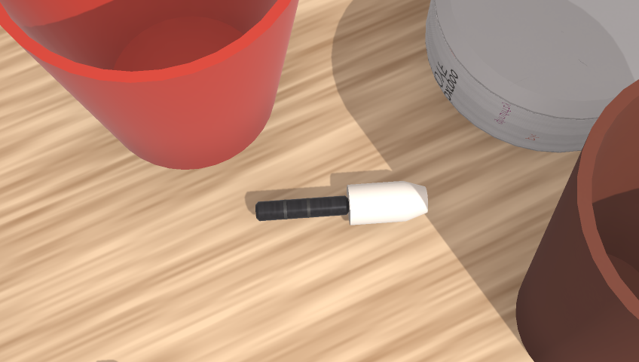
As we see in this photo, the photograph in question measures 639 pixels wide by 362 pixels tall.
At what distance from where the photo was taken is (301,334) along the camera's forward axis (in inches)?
10.98

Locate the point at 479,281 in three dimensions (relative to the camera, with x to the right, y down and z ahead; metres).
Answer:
(0.051, 0.032, 0.285)

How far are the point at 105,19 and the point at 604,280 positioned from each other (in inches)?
7.41

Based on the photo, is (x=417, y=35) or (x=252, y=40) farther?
(x=417, y=35)

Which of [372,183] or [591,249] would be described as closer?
[591,249]

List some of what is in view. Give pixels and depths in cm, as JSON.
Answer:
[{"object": "plug", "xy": [355, 204], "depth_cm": 28.1}]

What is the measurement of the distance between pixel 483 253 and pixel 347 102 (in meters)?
0.069

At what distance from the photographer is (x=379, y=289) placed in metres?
0.284

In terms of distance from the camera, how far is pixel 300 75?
311 mm

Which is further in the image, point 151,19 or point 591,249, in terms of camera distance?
point 151,19

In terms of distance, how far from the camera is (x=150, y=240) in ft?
0.950

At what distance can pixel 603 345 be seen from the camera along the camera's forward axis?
0.204 meters

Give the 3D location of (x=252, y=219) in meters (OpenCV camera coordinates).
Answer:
(-0.022, 0.013, 0.292)

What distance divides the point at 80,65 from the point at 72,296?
9.8 cm

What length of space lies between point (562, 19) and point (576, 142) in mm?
40

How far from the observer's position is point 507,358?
0.277 meters

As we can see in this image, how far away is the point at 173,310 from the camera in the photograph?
0.281m

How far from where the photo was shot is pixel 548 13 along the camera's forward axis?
0.919ft
